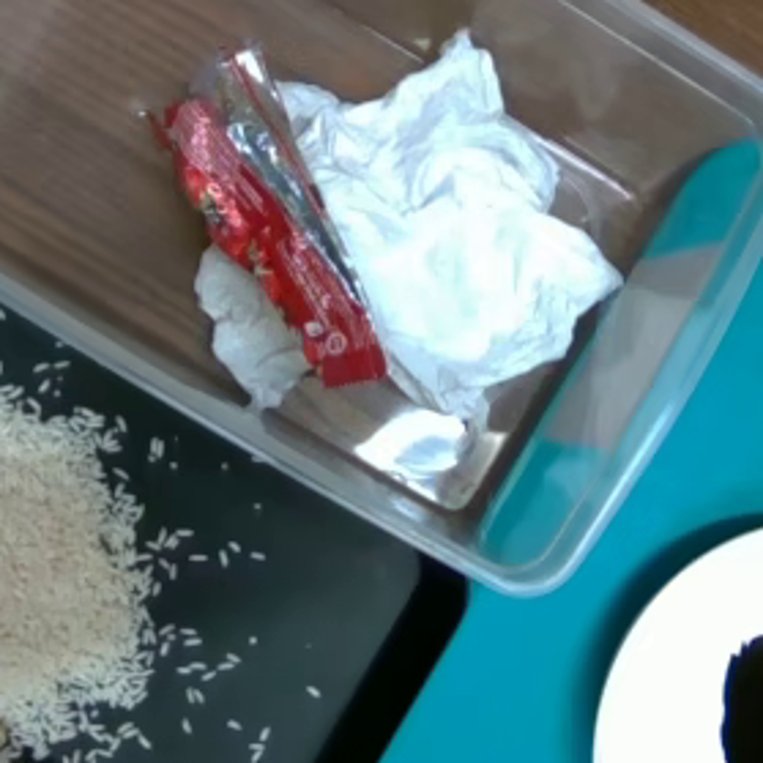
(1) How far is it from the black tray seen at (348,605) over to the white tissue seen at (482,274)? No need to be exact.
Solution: 144mm
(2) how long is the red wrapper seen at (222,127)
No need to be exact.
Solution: 121mm
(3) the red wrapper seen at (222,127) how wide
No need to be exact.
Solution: 41mm
